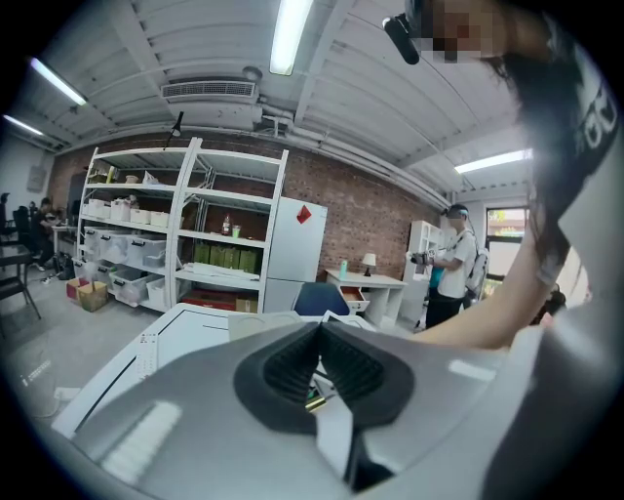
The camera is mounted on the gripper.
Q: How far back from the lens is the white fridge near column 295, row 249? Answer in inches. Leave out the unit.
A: 59.5
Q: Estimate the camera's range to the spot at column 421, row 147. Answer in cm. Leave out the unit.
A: 176.3
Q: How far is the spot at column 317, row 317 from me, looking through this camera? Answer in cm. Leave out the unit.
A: 62.6
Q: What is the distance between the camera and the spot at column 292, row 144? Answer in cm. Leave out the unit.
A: 192.6
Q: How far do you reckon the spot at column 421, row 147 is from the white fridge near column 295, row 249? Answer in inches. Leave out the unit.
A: 99.2
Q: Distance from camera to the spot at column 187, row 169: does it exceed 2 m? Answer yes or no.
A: no
